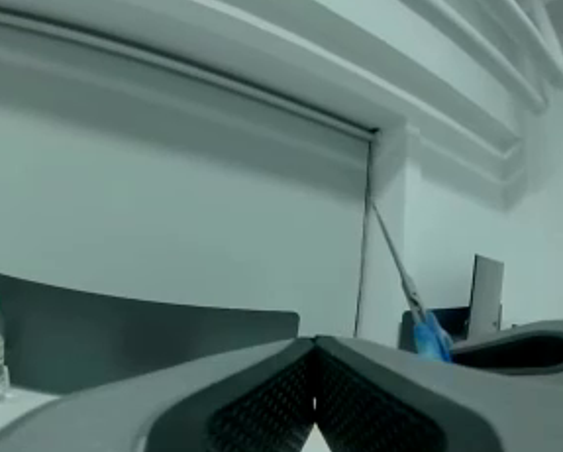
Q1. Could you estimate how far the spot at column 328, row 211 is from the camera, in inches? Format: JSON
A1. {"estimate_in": 47.9}

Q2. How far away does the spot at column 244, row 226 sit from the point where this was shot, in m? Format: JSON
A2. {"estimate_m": 1.065}

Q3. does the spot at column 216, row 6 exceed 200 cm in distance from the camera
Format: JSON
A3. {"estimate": false}

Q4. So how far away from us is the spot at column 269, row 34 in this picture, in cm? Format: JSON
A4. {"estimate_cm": 90.7}

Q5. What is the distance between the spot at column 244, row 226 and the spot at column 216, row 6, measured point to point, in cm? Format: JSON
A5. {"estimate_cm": 78.4}

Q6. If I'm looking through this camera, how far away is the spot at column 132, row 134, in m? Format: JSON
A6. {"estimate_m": 0.922}

